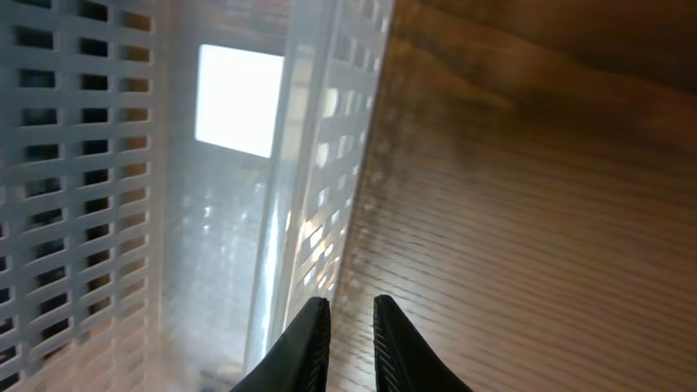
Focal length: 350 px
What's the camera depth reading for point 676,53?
0.116m.
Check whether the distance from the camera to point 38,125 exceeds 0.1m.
Yes.
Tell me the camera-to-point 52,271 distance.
0.148m.
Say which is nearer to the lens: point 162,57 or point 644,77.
Point 644,77.
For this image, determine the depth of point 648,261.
0.132m.
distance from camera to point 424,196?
0.152m.
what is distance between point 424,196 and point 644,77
0.086m.
